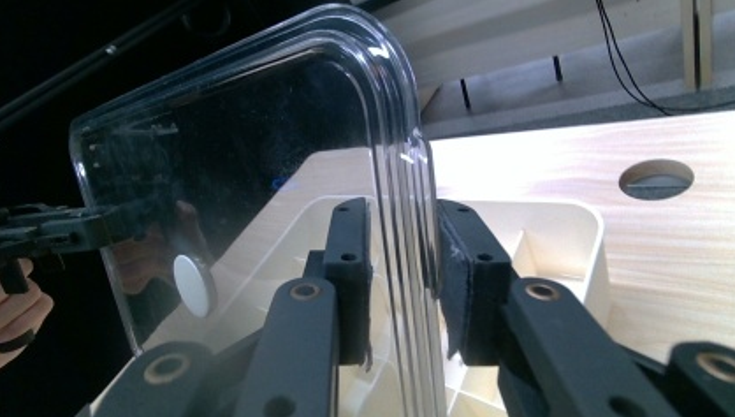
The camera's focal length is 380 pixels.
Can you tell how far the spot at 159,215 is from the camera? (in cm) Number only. 25.4
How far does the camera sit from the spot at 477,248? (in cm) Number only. 7.9
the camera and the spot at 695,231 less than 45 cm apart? yes
